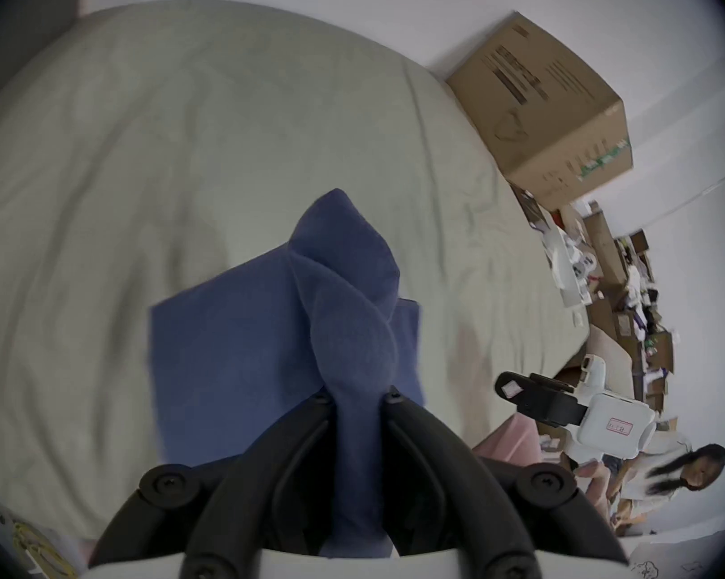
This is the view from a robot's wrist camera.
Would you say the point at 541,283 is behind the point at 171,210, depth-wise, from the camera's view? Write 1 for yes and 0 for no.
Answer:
1
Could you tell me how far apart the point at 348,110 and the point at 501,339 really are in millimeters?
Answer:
475
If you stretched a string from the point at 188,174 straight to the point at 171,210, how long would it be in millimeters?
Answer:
48
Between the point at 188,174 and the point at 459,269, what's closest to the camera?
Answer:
point at 188,174
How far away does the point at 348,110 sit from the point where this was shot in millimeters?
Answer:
373
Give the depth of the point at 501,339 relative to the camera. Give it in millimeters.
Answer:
389
